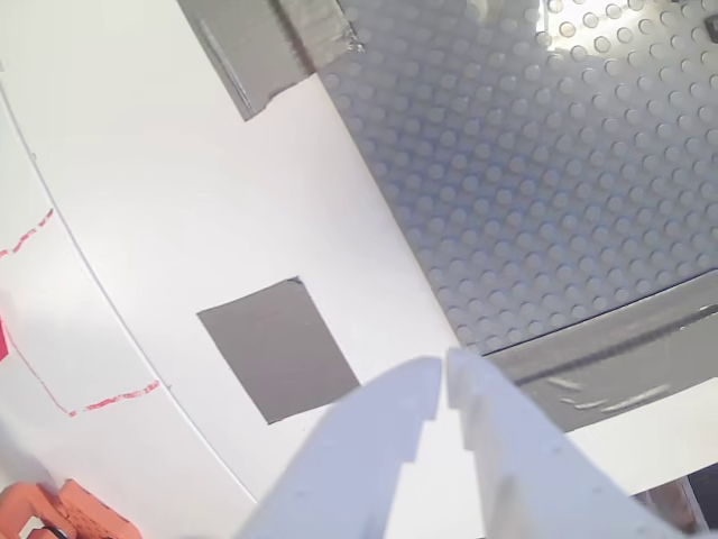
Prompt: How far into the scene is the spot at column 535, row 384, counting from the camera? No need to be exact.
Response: Looks like 22 centimeters.

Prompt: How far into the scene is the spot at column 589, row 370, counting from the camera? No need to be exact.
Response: Looks like 21 centimeters.

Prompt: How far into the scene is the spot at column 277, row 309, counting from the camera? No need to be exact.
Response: Looks like 23 centimeters.

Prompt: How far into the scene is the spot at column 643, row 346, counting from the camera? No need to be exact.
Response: Looks like 21 centimeters.

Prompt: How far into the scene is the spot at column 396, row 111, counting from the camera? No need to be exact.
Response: Looks like 19 centimeters.

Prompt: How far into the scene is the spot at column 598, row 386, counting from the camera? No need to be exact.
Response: Looks like 22 centimeters.

